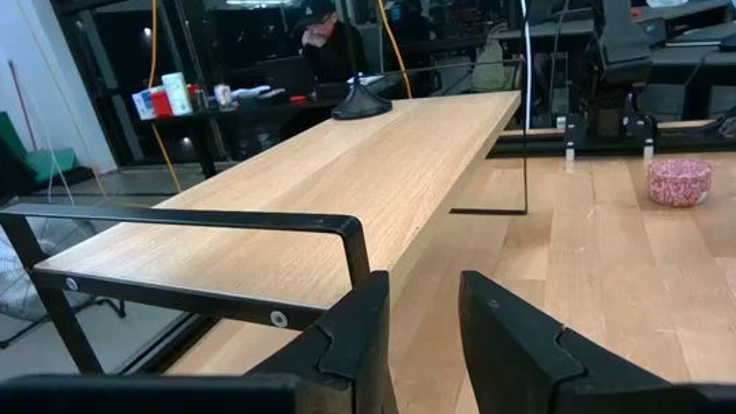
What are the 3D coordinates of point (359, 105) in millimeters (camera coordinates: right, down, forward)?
(-9, -109, 479)

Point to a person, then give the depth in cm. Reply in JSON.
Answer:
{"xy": [325, 32], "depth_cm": 258.7}

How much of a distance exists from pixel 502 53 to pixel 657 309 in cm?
129.5

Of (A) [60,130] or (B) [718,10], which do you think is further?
(A) [60,130]

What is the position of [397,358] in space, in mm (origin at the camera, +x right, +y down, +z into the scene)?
(23, 118, 340)

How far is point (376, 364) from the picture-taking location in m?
0.08

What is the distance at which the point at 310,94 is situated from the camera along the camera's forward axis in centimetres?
227.1

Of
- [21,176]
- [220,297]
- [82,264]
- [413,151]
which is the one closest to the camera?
[220,297]

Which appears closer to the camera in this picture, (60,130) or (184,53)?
(184,53)

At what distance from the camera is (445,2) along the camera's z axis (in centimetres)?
333.6

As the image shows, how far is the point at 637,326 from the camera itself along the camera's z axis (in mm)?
326

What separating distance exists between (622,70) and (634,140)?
4.23 inches

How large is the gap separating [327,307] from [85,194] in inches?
177.81

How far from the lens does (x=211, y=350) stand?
389 millimetres

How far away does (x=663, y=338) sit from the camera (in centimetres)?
31.0

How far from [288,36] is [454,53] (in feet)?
4.31

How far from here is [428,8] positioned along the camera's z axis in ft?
11.05

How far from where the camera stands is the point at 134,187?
12.774 feet
